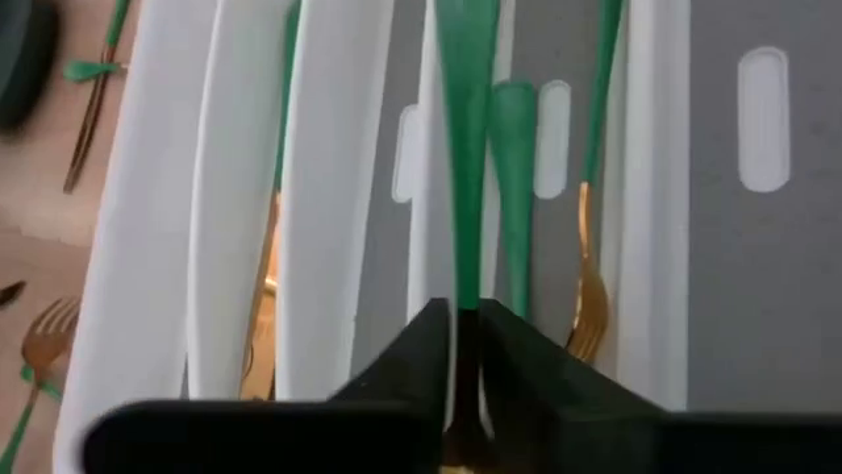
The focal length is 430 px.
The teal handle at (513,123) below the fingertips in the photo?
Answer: No.
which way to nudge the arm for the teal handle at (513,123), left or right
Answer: Right, as far as I can tell.
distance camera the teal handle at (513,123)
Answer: It's about 138 mm away.
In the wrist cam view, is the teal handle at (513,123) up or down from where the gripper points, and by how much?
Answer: Shift 42 mm up to line up.
